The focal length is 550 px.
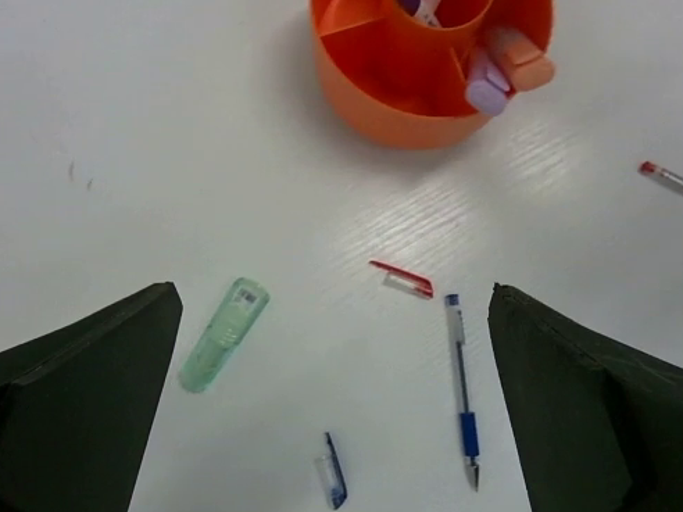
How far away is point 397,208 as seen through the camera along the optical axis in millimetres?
402

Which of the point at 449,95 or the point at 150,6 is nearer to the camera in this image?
the point at 449,95

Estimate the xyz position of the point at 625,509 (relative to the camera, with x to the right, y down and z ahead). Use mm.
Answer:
(40, 35, 76)

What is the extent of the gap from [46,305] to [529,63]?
354 mm

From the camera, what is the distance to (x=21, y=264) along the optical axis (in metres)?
0.39

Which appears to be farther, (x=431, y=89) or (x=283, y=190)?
(x=283, y=190)

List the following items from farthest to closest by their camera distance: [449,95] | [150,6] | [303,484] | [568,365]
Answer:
[150,6] > [303,484] > [449,95] > [568,365]

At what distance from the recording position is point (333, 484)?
384 millimetres

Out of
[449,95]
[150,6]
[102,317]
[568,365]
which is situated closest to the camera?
[568,365]

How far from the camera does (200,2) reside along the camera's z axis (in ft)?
1.35

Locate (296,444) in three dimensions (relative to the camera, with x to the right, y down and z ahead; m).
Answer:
(-0.031, 0.131, 0.386)

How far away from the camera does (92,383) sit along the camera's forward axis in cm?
10.4

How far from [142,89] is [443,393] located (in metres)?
0.32

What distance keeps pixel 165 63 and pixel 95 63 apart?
0.173 feet

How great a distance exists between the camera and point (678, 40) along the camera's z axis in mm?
421

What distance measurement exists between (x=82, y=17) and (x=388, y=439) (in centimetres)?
38.7

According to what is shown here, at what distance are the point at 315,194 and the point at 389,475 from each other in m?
0.21

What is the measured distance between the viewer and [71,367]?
97 mm

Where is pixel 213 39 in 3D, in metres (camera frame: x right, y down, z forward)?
(-0.098, -0.165, 0.408)

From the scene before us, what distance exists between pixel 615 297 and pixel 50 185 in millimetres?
424

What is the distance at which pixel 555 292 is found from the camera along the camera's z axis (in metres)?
0.40

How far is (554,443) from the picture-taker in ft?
0.34

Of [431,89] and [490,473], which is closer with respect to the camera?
[431,89]
